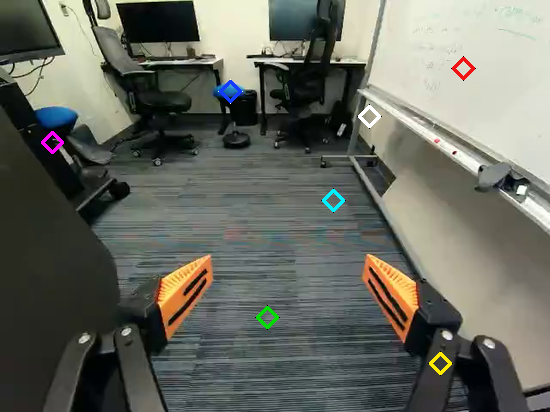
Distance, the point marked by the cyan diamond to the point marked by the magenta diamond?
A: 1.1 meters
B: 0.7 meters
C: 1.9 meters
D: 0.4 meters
C
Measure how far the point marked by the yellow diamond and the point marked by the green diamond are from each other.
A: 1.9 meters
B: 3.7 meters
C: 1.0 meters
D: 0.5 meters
C
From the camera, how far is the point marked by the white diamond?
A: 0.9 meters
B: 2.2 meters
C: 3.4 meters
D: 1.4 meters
B
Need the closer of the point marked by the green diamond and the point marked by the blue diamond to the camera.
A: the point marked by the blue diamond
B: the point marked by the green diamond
B
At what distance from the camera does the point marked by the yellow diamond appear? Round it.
0.1 meters.
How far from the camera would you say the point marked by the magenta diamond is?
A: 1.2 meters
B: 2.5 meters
A
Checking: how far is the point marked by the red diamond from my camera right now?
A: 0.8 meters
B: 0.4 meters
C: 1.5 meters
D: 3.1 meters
A
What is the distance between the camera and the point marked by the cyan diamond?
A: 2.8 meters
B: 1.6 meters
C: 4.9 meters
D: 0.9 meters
B
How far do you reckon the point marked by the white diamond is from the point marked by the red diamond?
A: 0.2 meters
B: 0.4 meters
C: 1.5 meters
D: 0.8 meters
C
